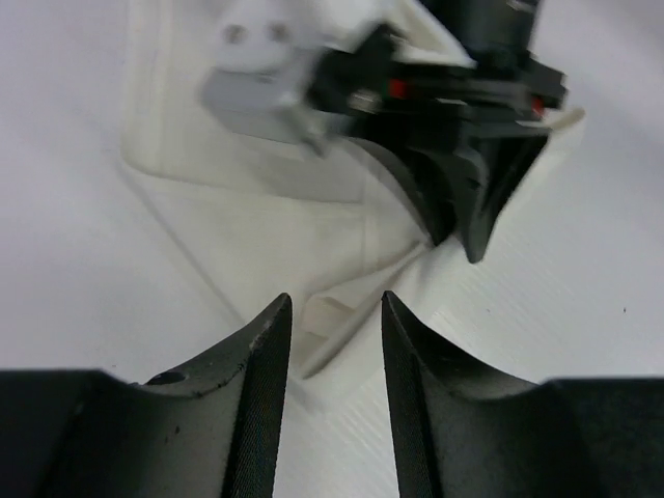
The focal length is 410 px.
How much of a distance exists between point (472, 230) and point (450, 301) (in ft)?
0.191

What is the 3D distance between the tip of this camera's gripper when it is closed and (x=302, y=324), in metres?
0.090

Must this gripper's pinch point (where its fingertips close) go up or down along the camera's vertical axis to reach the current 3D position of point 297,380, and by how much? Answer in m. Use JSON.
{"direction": "down", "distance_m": 0.054}

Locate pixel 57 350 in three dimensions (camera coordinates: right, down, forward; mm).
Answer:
(-147, 52, 211)

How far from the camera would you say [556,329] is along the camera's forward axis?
260mm

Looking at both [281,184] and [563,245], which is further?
[563,245]

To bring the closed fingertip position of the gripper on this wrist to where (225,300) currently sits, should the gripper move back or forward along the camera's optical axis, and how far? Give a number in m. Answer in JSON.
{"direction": "forward", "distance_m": 0.081}

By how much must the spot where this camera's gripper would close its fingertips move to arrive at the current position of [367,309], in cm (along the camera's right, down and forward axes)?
(1.9, 1.6, 8.8)

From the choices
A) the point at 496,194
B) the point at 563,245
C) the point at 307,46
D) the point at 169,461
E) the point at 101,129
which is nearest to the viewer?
the point at 169,461

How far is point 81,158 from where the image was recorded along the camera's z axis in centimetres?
23.3

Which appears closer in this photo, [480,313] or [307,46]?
[307,46]

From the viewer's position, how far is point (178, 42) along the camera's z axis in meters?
0.256

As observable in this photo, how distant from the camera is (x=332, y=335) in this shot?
235mm

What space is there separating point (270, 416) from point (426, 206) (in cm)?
14.5

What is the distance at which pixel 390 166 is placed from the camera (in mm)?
199

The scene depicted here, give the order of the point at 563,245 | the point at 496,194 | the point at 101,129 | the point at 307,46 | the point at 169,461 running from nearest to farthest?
the point at 169,461 → the point at 307,46 → the point at 496,194 → the point at 101,129 → the point at 563,245

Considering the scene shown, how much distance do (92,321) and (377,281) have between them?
15.9cm

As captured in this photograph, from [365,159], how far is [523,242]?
118 mm

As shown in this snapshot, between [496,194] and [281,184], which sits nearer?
[496,194]

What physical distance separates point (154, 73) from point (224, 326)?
162 mm

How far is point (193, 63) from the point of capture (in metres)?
0.255

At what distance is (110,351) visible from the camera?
0.706 ft

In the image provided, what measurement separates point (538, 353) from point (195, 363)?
235mm

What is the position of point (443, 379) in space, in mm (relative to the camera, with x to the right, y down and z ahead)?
(20, 24, 75)

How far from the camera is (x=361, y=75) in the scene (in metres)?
0.105

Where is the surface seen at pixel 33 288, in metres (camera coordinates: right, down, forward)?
(-0.163, 0.020, 0.215)

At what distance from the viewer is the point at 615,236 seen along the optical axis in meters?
0.281
